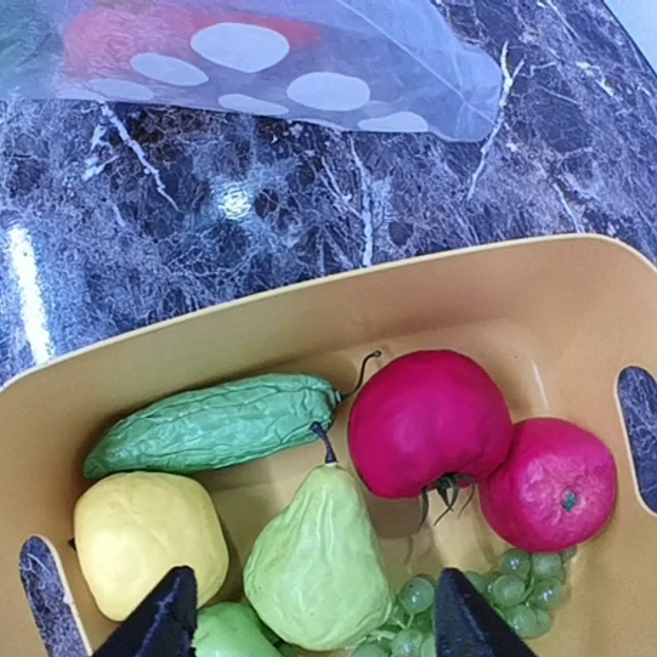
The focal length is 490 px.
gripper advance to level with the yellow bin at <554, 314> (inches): 6.5
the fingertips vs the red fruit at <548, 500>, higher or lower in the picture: lower
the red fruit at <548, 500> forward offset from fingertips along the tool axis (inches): 3.7
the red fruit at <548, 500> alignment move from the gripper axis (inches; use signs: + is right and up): 4.3, -2.7
